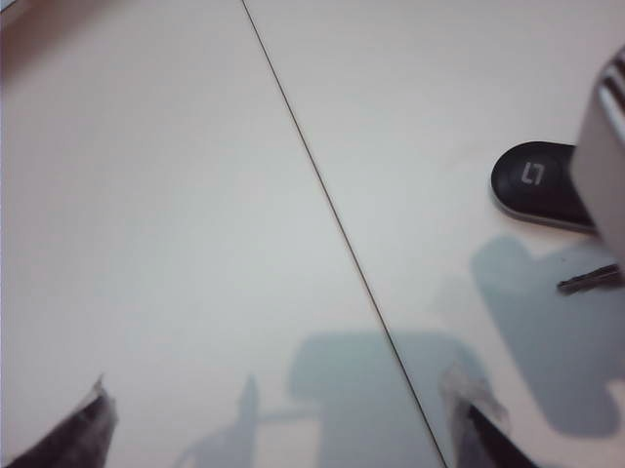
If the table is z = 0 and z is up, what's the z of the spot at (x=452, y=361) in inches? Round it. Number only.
0
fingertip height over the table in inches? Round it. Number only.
4
